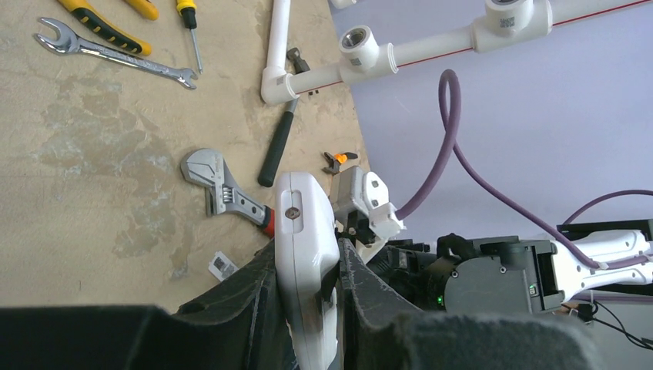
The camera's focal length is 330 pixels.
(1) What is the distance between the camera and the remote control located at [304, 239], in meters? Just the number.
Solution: 0.106
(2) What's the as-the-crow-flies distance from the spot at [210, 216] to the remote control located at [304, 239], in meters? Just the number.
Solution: 0.266
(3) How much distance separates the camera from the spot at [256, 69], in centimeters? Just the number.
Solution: 44.8
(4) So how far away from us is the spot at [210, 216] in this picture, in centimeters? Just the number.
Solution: 34.4
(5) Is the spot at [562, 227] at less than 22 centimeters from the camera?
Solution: no
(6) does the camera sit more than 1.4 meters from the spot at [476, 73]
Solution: no
